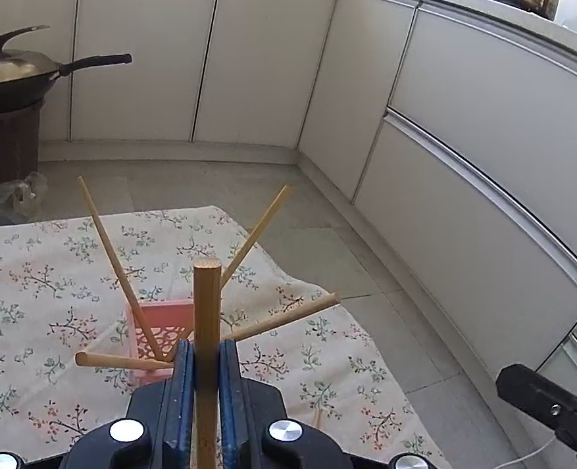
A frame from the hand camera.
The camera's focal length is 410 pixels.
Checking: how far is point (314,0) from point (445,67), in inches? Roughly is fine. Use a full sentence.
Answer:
As the crow flies, point (314,0) to point (445,67) is 22 inches.
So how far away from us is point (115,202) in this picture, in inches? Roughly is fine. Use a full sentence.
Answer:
Looking through the camera, point (115,202) is about 43 inches away.
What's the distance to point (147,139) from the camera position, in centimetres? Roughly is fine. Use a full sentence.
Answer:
The estimated depth of point (147,139) from the camera is 126 centimetres.
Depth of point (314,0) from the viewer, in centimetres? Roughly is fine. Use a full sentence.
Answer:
In this image, the depth of point (314,0) is roughly 119 centimetres.
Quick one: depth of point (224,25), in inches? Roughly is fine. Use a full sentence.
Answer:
Point (224,25) has a depth from the camera of 44 inches.
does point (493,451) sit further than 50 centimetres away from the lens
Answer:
Yes
